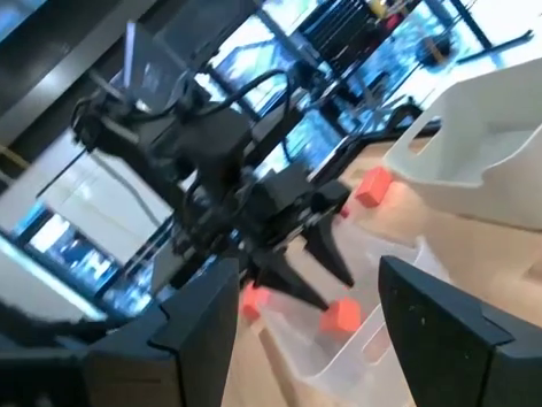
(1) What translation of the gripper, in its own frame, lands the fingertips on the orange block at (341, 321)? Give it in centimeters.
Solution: You'd move 5.2 centimeters right, 18.0 centimeters down and 21.2 centimeters forward.
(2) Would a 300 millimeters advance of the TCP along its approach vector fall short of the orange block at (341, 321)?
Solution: no
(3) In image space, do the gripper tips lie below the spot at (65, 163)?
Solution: Yes.
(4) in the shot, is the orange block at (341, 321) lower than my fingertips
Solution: Yes.
